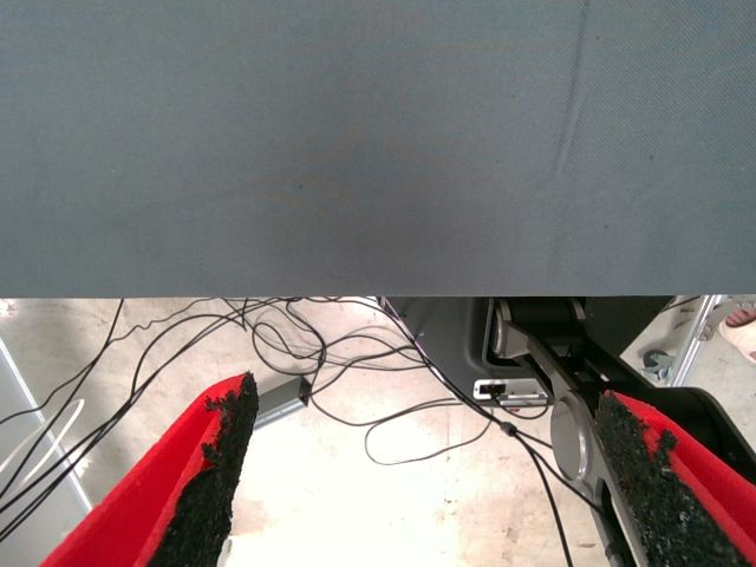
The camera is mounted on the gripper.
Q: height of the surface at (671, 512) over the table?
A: 180 millimeters.
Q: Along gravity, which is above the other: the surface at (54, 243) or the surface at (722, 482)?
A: The surface at (722, 482).
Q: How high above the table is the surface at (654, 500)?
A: 176 millimeters.
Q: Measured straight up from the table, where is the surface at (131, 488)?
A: 182 millimeters.
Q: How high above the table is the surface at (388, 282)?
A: 0 millimeters.
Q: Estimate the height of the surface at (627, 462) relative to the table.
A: 166 millimeters.
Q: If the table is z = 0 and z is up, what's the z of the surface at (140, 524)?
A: 186 millimeters.
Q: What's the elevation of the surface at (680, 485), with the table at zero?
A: 179 millimeters.
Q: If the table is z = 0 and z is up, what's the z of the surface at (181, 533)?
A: 185 millimeters.
